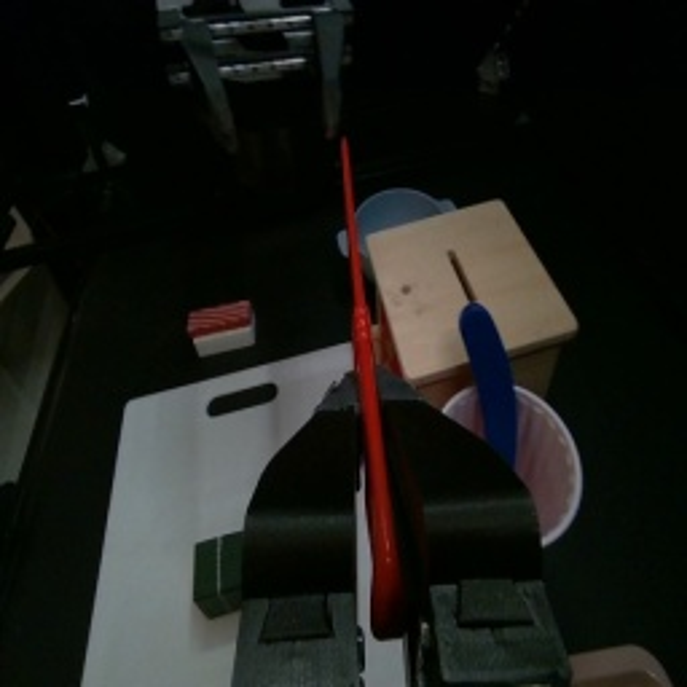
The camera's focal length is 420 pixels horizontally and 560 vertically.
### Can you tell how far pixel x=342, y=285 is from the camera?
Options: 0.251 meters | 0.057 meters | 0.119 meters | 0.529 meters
0.529 meters

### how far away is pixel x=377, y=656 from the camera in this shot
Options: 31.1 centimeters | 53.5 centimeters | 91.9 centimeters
31.1 centimeters

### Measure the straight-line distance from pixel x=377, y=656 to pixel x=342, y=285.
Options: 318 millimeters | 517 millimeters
318 millimeters

